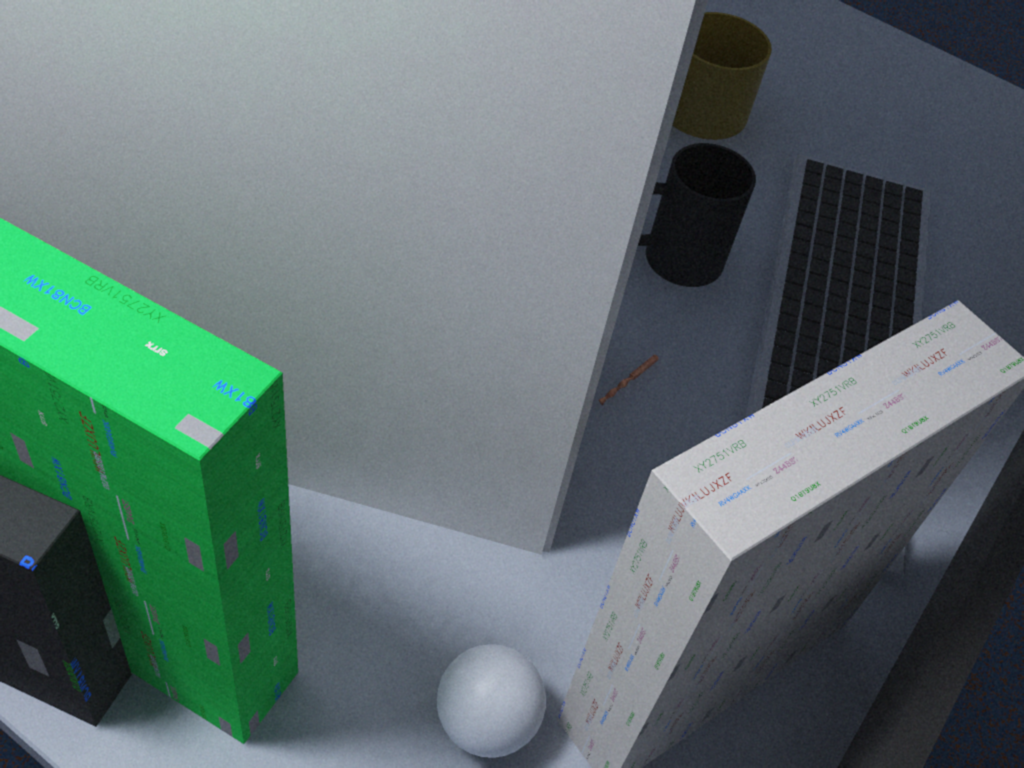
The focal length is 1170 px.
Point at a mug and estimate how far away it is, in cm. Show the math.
Position in the image: (695, 219)
Edge pixels: (668, 281), (720, 145)
Size in the image = sqrt((720 - 668)^2 + (281 - 145)^2) = 146 px
Real size: about 12.1 cm
Depth = focal length * real size / size in the image = 1170 * 12.1 / 146 = 97.0 cm
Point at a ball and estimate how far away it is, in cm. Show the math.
Position in the image: (491, 700)
Edge pixels: (452, 740), (530, 661)
Size in the image = sqrt((530 - 452)^2 + (740 - 661)^2) = 111 px
Real size: about 6.5 cm
Depth = focal length * real size / size in the image = 1170 * 6.5 / 111 = 68.5 cm
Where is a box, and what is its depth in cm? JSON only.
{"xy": [780, 533], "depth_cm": 51.6}
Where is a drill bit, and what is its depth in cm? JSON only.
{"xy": [631, 377], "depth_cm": 92.3}
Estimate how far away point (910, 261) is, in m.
1.030
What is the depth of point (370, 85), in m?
0.545
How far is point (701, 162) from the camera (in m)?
0.979
